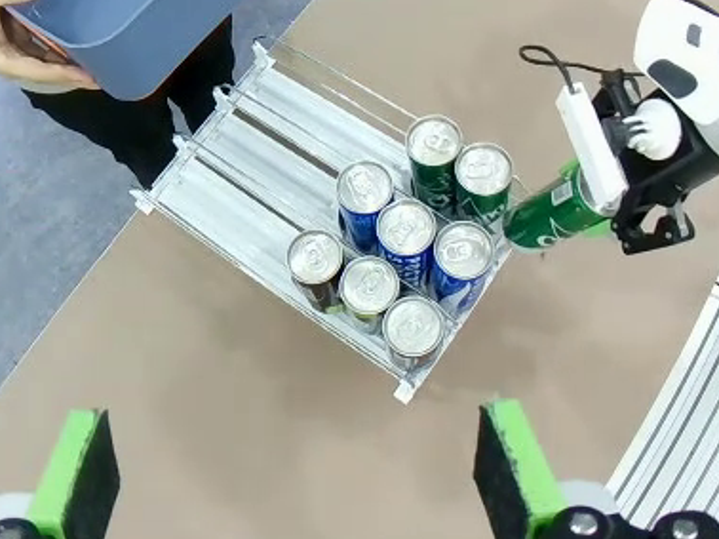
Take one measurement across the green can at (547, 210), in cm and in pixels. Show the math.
True size ≈ 4.5 cm
Opposite edges: (537, 193), (565, 237)
Size in pixels = √((565 - 537)² + (237 - 193)²) = 52 px
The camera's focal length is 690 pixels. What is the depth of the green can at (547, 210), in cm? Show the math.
Distance from the camera = focal length · true size / size in pixels = 690 · 4.5 / 52 = 59.7 cm
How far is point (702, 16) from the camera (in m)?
0.380
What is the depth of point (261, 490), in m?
0.655
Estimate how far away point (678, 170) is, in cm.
41.0
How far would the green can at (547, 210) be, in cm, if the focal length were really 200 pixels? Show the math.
Distance from the camera = focal length · true size / size in pixels = 200 · 4.5 / 52 = 17.3 cm
